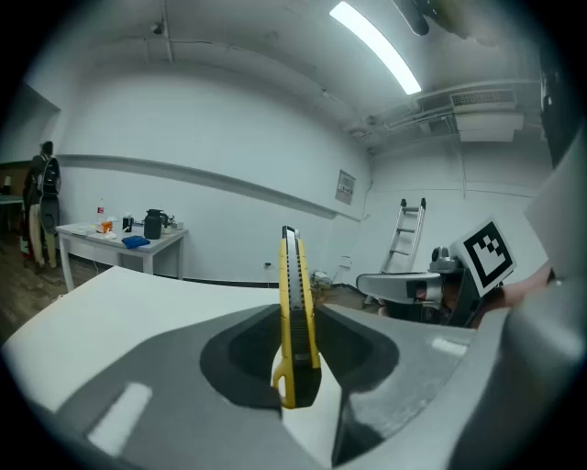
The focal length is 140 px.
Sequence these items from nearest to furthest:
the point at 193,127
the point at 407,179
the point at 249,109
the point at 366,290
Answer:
the point at 366,290 < the point at 193,127 < the point at 249,109 < the point at 407,179

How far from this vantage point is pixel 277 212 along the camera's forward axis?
6.117 feet

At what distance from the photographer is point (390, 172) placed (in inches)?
82.75

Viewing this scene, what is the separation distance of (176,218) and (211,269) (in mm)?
743

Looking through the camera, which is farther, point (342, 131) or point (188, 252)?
point (342, 131)

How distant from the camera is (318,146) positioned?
1.858 m

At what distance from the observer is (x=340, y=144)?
2024mm

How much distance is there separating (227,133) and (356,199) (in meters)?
2.258

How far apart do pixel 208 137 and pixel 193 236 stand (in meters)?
1.183

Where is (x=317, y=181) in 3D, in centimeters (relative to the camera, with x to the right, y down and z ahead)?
(34.9, -80.8, 195.9)

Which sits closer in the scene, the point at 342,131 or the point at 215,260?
the point at 215,260

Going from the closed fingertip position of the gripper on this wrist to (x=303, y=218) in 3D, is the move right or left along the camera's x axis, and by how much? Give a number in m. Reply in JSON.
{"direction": "right", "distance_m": 0.125}

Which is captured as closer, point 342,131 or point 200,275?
point 200,275

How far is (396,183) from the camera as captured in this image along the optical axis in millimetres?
1984

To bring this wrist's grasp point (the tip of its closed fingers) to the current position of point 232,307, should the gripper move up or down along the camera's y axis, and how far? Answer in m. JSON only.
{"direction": "down", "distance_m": 0.174}

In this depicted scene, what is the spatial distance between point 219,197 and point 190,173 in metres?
0.456

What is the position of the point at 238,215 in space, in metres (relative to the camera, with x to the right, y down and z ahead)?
(-0.694, -0.252, 1.631)

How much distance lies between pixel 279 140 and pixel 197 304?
1.933 metres

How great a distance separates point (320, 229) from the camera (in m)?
2.236

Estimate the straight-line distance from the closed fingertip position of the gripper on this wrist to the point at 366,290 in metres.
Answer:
0.086

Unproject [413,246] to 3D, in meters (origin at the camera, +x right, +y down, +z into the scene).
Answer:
(1.632, 0.149, 1.557)

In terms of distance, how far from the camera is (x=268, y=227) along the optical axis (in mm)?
1842

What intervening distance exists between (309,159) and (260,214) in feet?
3.482

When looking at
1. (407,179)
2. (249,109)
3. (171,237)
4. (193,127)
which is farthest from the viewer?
(407,179)

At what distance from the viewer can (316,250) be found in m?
2.265

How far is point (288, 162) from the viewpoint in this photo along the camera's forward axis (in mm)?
1723

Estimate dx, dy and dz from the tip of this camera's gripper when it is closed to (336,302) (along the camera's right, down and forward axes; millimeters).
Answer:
(593, 907, 1722)
